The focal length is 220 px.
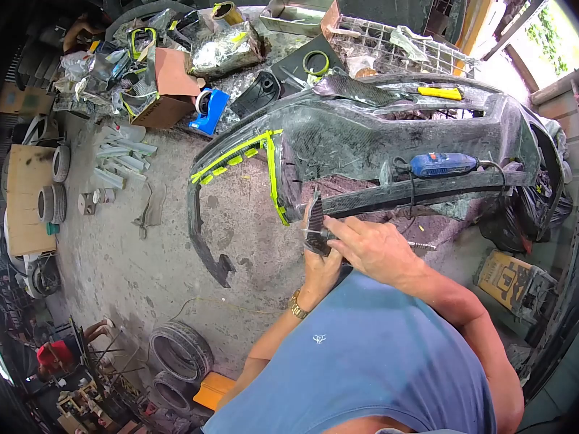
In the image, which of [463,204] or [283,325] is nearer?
[283,325]

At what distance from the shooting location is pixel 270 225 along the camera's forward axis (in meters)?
1.52

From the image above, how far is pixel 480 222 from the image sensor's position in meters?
1.19

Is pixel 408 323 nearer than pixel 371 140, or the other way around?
pixel 408 323

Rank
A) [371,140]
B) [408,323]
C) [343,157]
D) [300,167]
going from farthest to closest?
1. [300,167]
2. [343,157]
3. [371,140]
4. [408,323]

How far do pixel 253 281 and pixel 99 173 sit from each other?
7.815ft

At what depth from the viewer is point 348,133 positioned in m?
0.46

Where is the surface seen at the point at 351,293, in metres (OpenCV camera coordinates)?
(0.102, 0.126, 0.342)

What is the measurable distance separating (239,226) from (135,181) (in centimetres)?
129.6

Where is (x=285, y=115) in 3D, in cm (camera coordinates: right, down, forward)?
(-1.0, -24.9, 50.6)

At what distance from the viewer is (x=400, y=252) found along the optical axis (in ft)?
0.90

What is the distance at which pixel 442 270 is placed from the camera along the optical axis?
4.172 ft

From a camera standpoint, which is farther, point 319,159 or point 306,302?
point 319,159

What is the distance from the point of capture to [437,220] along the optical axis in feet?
4.27

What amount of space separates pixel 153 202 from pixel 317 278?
1.91 metres

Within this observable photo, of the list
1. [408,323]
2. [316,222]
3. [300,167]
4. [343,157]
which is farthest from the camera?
[300,167]

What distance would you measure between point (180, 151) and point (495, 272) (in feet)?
8.35

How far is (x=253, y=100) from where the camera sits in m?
0.66

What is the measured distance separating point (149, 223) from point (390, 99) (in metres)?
2.00

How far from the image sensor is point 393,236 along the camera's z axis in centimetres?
28.4

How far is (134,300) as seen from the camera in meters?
1.98

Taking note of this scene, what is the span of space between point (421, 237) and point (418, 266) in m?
1.27

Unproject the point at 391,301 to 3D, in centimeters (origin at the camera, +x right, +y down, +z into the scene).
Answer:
(16.0, 13.3, 30.3)
